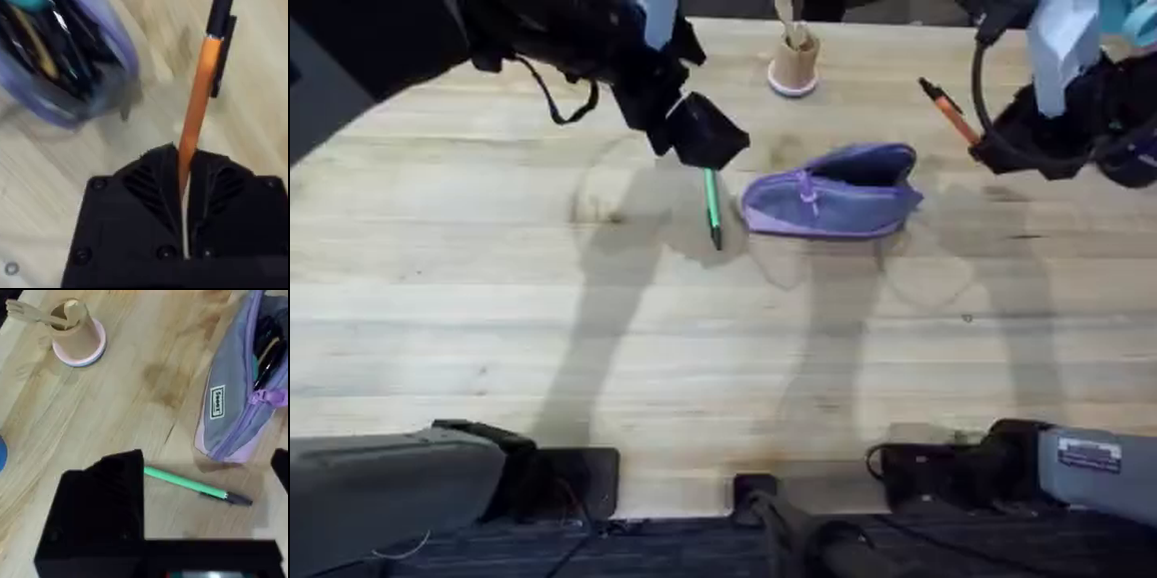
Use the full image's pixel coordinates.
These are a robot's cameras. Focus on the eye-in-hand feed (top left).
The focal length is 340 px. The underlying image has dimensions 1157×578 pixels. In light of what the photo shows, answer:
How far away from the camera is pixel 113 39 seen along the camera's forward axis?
219mm

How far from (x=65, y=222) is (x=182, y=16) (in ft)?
0.721

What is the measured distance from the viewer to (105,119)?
315 millimetres

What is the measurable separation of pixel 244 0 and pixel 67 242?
287mm

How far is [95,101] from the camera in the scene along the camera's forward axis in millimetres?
277

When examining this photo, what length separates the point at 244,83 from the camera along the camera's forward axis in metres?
0.335

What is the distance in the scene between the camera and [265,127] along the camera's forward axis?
1.153 feet

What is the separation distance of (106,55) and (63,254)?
19.3cm

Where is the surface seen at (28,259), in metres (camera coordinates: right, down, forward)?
(-0.104, 0.105, 0.328)

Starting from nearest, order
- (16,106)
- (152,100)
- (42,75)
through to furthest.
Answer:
(42,75), (16,106), (152,100)

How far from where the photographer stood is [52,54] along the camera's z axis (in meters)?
0.271

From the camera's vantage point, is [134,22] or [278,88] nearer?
[134,22]

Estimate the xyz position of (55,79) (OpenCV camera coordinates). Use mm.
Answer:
(-69, -51, 275)

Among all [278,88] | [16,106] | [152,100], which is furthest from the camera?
[278,88]

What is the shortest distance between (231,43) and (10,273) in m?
0.298

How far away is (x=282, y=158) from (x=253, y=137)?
0.149ft

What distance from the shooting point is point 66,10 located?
25.1 cm

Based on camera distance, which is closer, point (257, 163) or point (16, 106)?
point (16, 106)

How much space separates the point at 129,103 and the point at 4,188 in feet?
0.428

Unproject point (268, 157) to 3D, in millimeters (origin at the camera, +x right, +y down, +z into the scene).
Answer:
(136, 15, 360)

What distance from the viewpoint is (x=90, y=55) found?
268 millimetres

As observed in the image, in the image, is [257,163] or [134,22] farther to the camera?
[257,163]

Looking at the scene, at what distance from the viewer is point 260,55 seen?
0.332 metres
